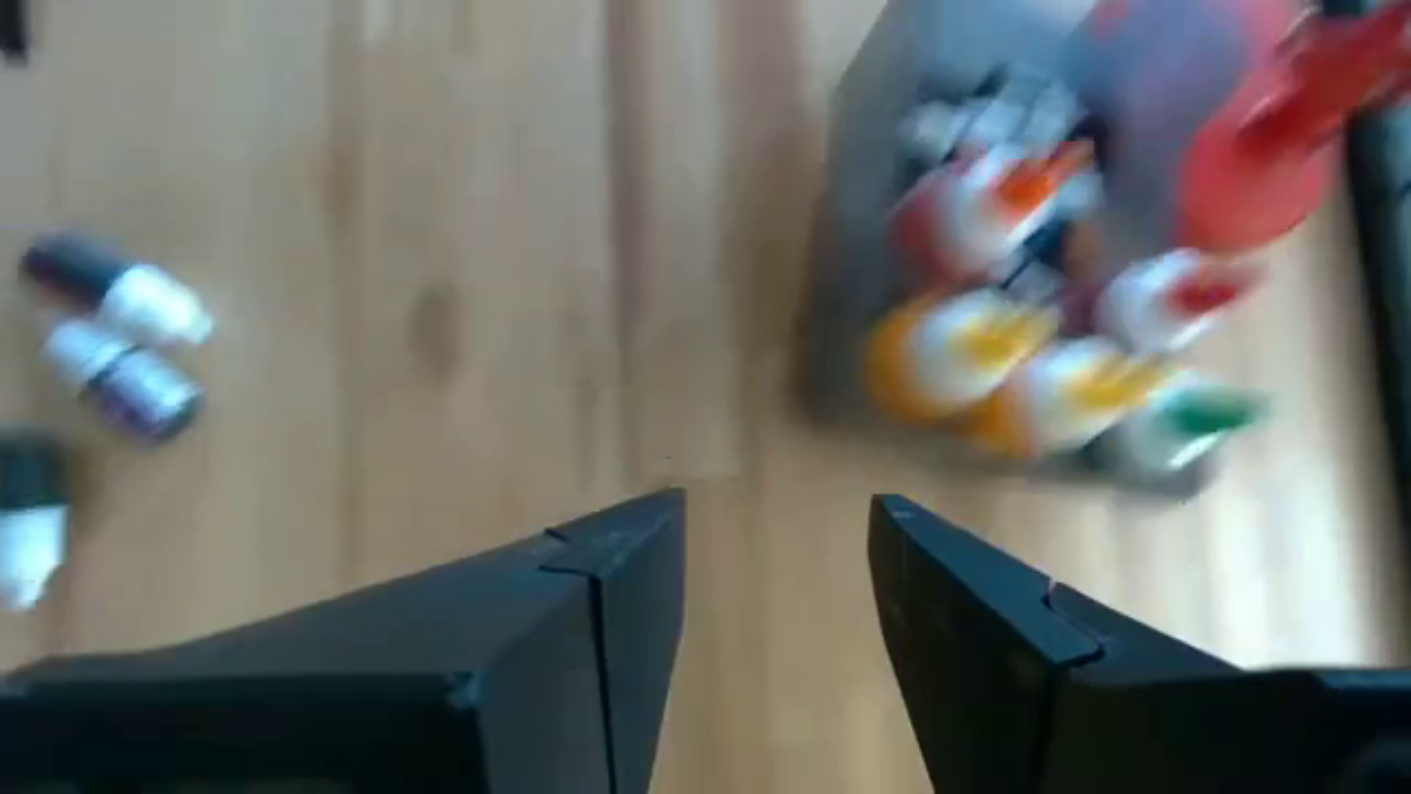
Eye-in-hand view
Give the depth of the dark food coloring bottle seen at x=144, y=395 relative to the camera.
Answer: The depth is 21.4 centimeters.
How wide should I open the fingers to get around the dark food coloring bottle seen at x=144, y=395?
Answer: About 2.1 centimeters across.
